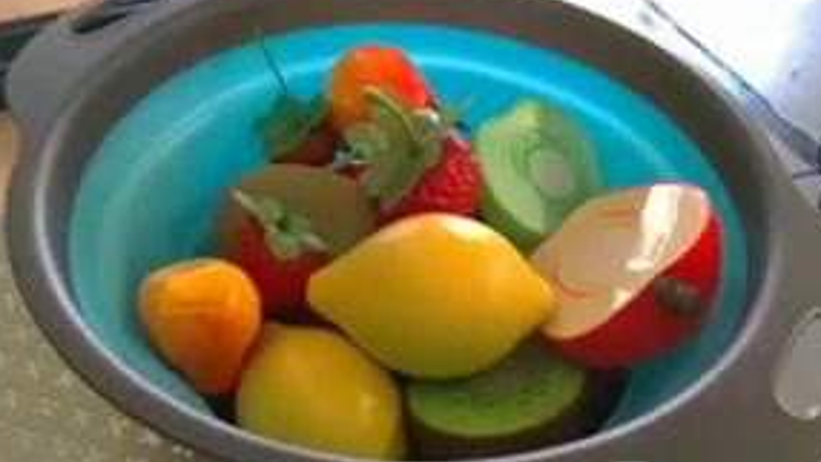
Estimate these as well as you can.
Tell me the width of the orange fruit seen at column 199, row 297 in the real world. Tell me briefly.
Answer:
Around 0.030 metres across.
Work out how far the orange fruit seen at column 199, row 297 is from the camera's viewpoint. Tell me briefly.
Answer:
That's 0.230 metres.
